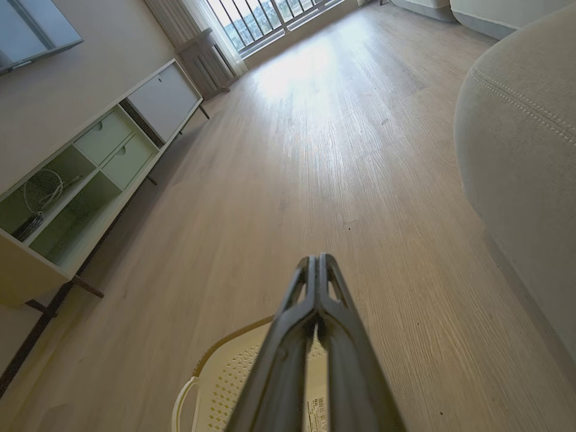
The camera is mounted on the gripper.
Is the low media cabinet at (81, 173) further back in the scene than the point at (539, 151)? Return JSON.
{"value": true}
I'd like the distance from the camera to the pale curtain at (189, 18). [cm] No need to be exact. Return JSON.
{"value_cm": 315}
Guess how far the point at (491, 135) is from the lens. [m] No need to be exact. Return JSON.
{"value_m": 0.32}
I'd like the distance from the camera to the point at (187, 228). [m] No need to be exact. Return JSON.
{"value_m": 1.34}
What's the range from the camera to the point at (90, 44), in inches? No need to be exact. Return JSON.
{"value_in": 88}
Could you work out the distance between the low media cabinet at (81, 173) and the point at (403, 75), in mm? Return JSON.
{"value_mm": 1593}
